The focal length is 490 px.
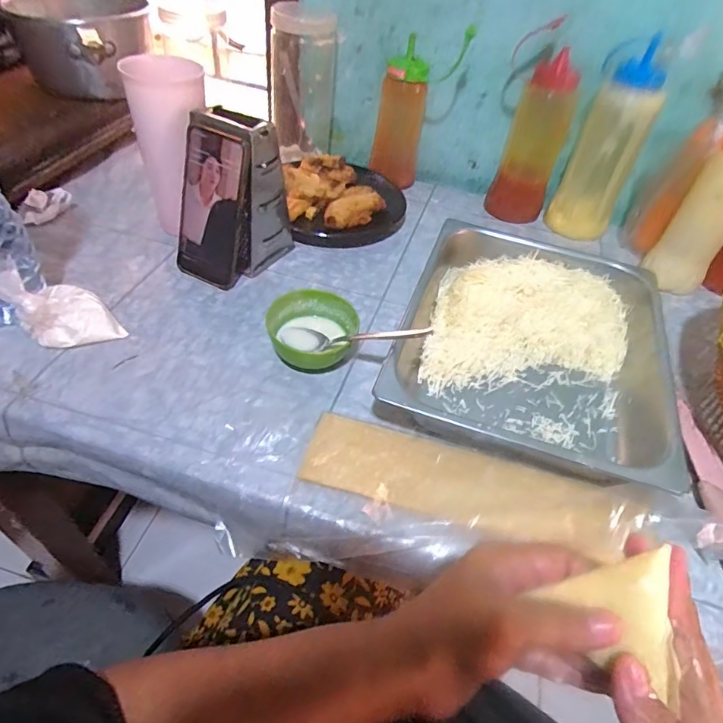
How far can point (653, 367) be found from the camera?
483 millimetres

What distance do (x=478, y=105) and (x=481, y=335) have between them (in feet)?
1.342

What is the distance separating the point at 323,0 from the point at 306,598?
756 mm

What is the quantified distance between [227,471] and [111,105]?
621 mm

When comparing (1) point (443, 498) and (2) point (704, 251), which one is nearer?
(1) point (443, 498)

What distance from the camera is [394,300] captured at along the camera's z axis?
0.603 metres

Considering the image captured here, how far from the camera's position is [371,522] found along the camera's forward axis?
393 millimetres

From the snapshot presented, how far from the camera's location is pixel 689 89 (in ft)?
2.077

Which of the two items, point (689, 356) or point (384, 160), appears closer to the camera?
point (689, 356)

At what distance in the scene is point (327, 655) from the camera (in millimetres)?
246

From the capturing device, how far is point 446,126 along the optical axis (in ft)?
2.522

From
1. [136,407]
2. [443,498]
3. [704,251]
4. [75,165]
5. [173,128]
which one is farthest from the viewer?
[75,165]

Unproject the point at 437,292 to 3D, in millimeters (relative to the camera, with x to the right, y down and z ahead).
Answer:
(89, -82, 575)

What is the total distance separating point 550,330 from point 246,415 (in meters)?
0.348

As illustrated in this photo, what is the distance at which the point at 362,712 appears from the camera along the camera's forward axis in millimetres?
245

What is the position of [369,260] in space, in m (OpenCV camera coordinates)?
(0.011, -0.136, 0.656)

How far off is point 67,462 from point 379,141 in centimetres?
61.9

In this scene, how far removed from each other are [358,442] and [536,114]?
1.738 ft

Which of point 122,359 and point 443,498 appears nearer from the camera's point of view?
point 443,498

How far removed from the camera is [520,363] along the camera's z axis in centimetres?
53.7

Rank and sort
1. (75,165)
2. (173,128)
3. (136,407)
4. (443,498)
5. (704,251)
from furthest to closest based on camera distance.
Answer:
(75,165) > (704,251) > (173,128) > (136,407) > (443,498)

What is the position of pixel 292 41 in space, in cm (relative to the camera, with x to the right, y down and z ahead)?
(-9.8, -45.2, 68.9)

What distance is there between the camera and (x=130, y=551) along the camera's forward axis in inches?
44.70
